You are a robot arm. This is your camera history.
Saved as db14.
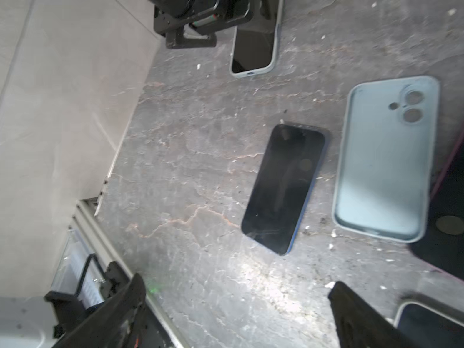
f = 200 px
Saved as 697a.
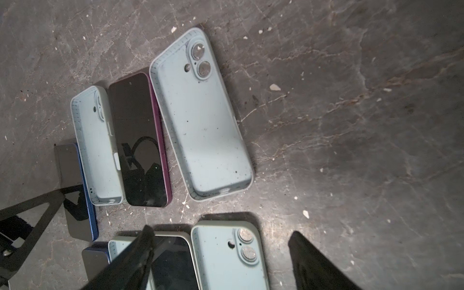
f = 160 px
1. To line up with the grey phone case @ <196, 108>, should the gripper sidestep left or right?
left
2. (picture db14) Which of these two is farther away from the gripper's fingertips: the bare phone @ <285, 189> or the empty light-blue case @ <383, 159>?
the empty light-blue case
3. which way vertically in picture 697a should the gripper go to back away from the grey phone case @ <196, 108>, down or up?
down
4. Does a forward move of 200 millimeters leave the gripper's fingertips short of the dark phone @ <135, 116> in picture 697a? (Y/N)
N
